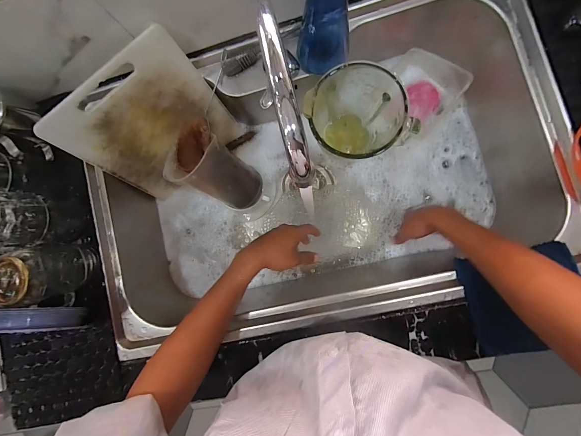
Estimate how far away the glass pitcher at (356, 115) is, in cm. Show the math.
Endpoints: (303, 109), (408, 109)
Actual span ≈ 19.1 cm
Span in the image = 408 − 303 = 105 px
Focal length ≈ 300 px
Distance = focal length × actual span ÷ span in the image = 300 × 19.1 ÷ 105 = 54.6 cm
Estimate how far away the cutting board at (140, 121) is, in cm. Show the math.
Endpoints: (38, 137), (165, 30)
Actual span ≈ 31.0 cm
Span in the image = √((165 − 38)² + (137 − 30)²) = 166 px
Distance = focal length × actual span ÷ span in the image = 300 × 31.0 ÷ 166 = 56.0 cm
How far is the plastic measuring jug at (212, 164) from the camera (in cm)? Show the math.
Endpoints: (169, 153), (262, 192)
Actual span ≈ 20.9 cm
Span in the image = √((262 − 169)² + (192 − 153)²) = 101 px
Distance = focal length × actual span ÷ span in the image = 300 × 20.9 ÷ 101 = 62.1 cm
